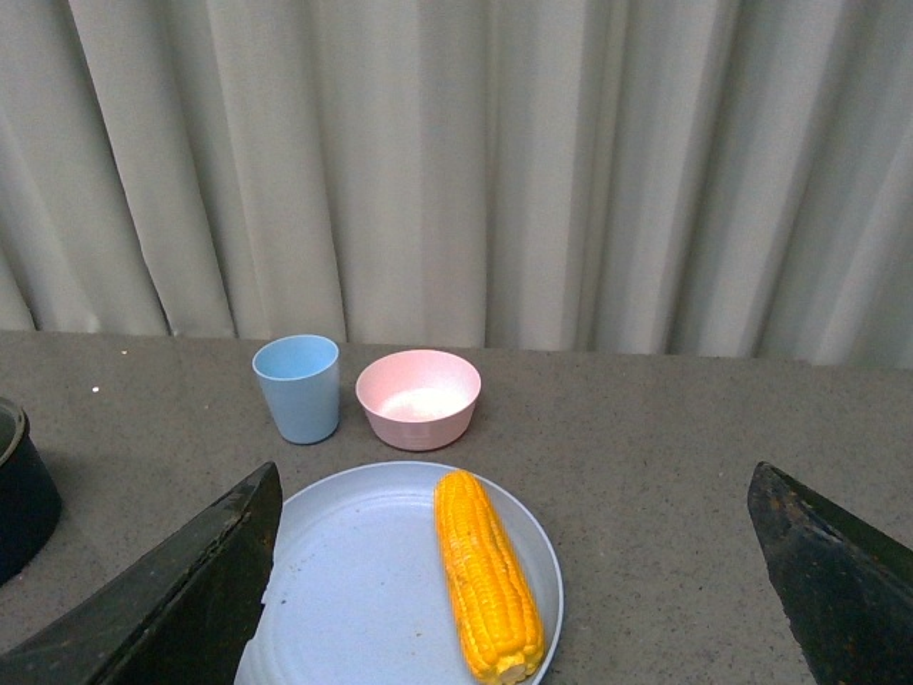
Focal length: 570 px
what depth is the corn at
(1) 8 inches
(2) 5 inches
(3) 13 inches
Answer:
(3) 13 inches
